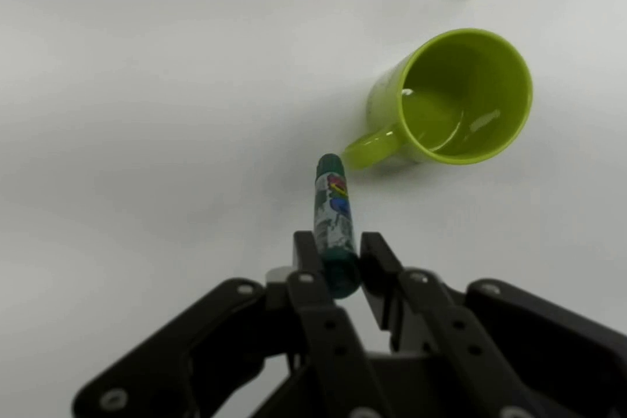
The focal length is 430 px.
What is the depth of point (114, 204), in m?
0.38
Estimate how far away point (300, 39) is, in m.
0.35
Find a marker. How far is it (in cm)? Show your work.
Location: (334, 211)
Edge pixels: (313, 229), (352, 224)
Span in pixels = sqrt((352 - 313)^2 + (229 - 224)^2) = 39 px
Real span: about 1.7 cm
Depth = focal length * real span / span in pixels = 430 * 1.7 / 39 = 18.7 cm
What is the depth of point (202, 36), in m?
0.35
